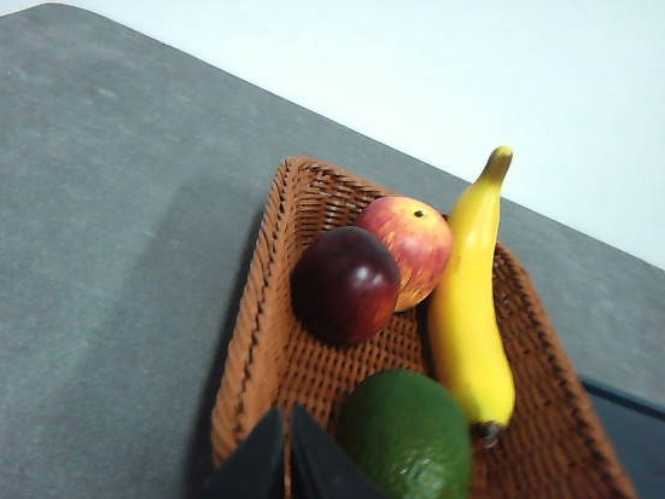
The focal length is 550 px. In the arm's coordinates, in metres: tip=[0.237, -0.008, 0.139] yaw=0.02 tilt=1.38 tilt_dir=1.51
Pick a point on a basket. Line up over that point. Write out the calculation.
Basket: at (256, 350)
Spot straight below the gripper: below the image
Error right in the image ≈ 0.006 m
Error up in the image ≈ 0.084 m
Image right, in the arm's axes = (cos(yaw), sin(yaw)) = (cos(0.02), sin(0.02)) = (1.000, 0.020)
Image up, in the arm's axes = (-sin(yaw), cos(yaw)) = (-0.020, 1.000)
Move = error right · image right + error up · image up = 0.006 · (1.000, 0.020) + 0.084 · (-0.020, 1.000) = (0.004, 0.084) m
Goal = tip + move = (0.237, -0.008) + (0.004, 0.084) = (0.241, 0.076) m
Length of the move = √(0.004² + 0.084²) = 0.084 m
Lined up already (within 0.02 m)? 0.084 ≥ 0.02, so no
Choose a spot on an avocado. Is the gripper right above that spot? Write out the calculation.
Avocado: at (410, 446)
Spot straight below the gripper: below the image
Error right in the image ≈ 0.075 m
Error up in the image ≈ 0.064 m
Image right, in the arm's axes = (cos(yaw), sin(yaw)) = (cos(0.02), sin(0.02)) = (1.000, 0.020)
Image up, in the arm's axes = (-sin(yaw), cos(yaw)) = (-0.020, 1.000)
Move = error right · image right + error up · image up = 0.075 · (1.000, 0.020) + 0.064 · (-0.020, 1.000) = (0.074, 0.066) m
Goal = tip + move = (0.237, -0.008) + (0.074, 0.066) = (0.311, 0.058) m
Length of the move = √(0.074² + 0.066²) = 0.099 m
Lined up (within 0.02 m)? 0.099 ≥ 0.02, so no
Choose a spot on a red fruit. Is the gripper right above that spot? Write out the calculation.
Red fruit: at (345, 284)
Spot straight below the gripper: below the image
Error right in the image ≈ 0.055 m
Error up in the image ≈ 0.168 m
Image right, in the arm's axes = (cos(yaw), sin(yaw)) = (cos(0.02), sin(0.02)) = (1.000, 0.020)
Image up, in the arm's axes = (-sin(yaw), cos(yaw)) = (-0.020, 1.000)
Move = error right · image right + error up · image up = 0.055 · (1.000, 0.020) + 0.168 · (-0.020, 1.000) = (0.052, 0.169) m
Goal = tip + move = (0.237, -0.008) + (0.052, 0.169) = (0.289, 0.161) m
Length of the move = √(0.052² + 0.169²) = 0.177 m
Lined up (within 0.02 m)? 0.177 ≥ 0.02, so no
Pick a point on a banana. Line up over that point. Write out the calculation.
Banana: at (471, 314)
Spot straight below the gripper: below the image
Error right in the image ≈ 0.148 m
Error up in the image ≈ 0.194 m
Image right, in the arm's axes = (cos(yaw), sin(yaw)) = (cos(0.02), sin(0.02)) = (1.000, 0.020)
Image up, in the arm's axes = (-sin(yaw), cos(yaw)) = (-0.020, 1.000)
Move = error right · image right + error up · image up = 0.148 · (1.000, 0.020) + 0.194 · (-0.020, 1.000) = (0.144, 0.197) m
Goal = tip + move = (0.237, -0.008) + (0.144, 0.197) = (0.381, 0.189) m
Length of the move = √(0.144² + 0.197²) = 0.244 m
Lined up already (within 0.02 m)? 0.244 ≥ 0.02, so no
